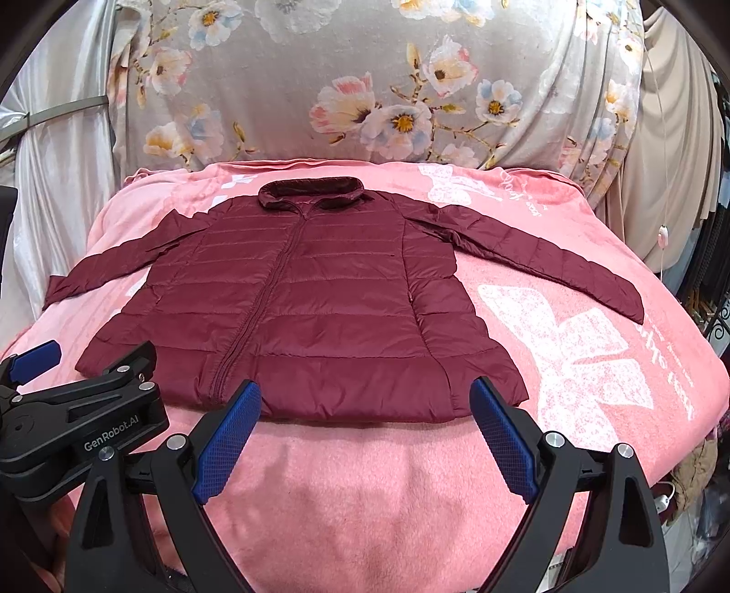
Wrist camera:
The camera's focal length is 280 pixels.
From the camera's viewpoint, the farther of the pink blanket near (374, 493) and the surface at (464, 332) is the surface at (464, 332).
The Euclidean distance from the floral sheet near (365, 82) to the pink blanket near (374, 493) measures 80 cm.
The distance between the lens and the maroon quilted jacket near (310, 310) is 29 cm.
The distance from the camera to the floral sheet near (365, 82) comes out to 55 cm.
